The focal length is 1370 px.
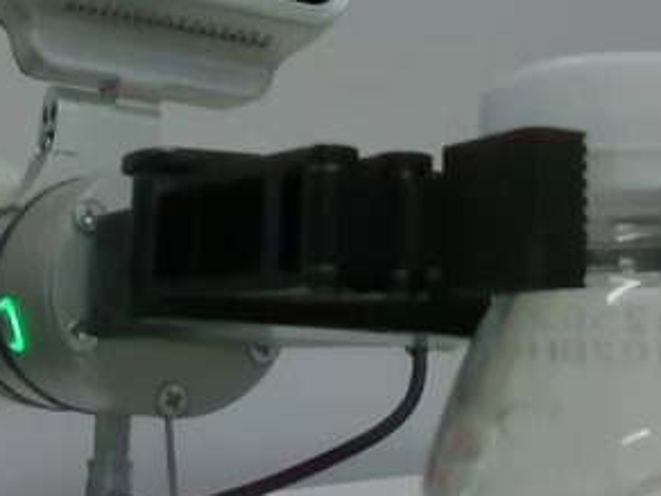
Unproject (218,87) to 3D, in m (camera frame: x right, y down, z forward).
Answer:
(-0.027, -0.039, 0.330)

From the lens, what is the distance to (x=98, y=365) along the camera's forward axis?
281mm

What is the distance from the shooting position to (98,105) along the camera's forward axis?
12.80 inches

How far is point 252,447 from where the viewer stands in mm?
794

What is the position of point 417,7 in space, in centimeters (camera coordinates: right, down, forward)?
(4.8, -13.2, 75.1)

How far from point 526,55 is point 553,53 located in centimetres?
1.5

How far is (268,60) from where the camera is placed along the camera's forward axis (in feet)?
1.062

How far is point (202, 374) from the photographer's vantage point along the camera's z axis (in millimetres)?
295

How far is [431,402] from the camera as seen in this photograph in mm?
811

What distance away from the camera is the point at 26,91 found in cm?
71.8

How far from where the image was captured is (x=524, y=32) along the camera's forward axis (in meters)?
0.763

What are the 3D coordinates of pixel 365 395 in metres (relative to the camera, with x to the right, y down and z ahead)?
(0.020, 0.085, 0.796)

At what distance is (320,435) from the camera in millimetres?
798
